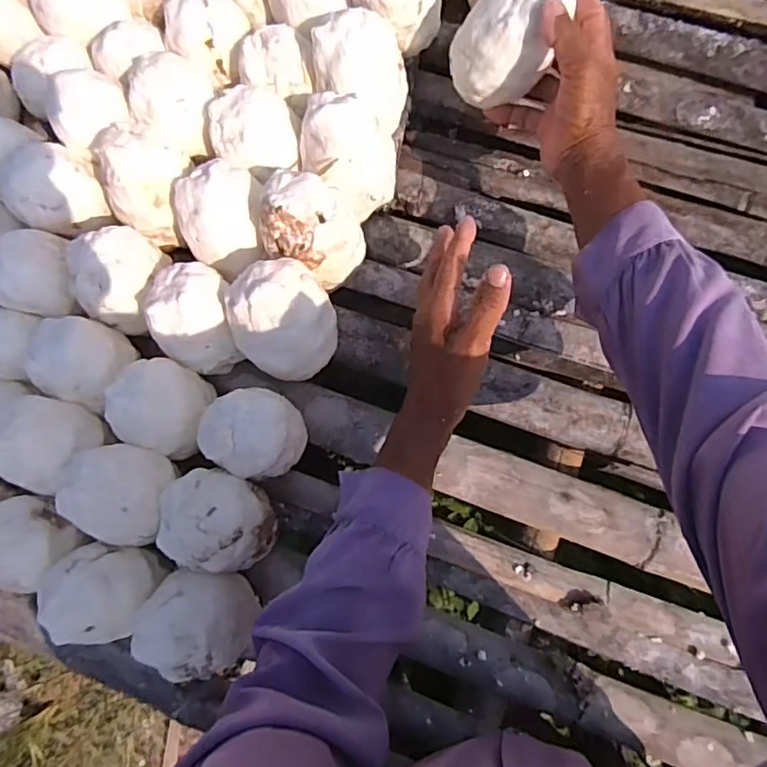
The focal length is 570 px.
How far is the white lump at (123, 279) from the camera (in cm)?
50.0
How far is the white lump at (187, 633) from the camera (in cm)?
46.3
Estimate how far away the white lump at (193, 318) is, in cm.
49.8
